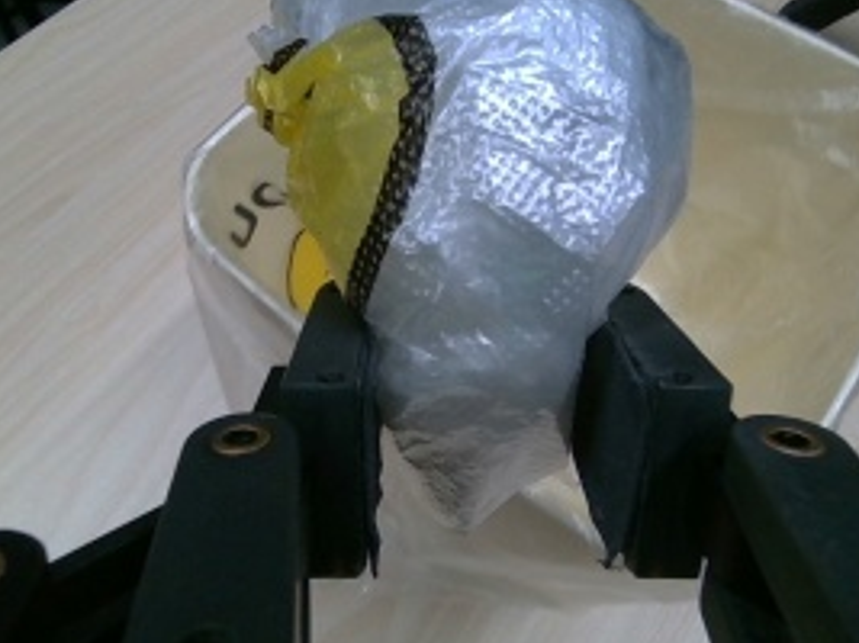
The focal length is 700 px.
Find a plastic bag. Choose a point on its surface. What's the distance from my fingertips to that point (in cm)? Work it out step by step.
Where the fingertips would meet: pixel (481, 335), depth ≈ 11.2 cm
Plastic bag: pixel (468, 91), depth ≈ 8.2 cm
Forward = object depth - fingertip depth = 8.2 - 11.2 = -3.0 cm
Right of the fingertips ≈ -0.4 cm
Down from the fingertips ≈ -3.1 cm
Straight-line distance = √(forward² + right² + down²) = √((-3.0)² + (-0.4)² + (-3.1)²) = 4.3 cm
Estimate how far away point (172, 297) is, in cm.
31.9
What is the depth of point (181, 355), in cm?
30.5
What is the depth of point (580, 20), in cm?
8.5
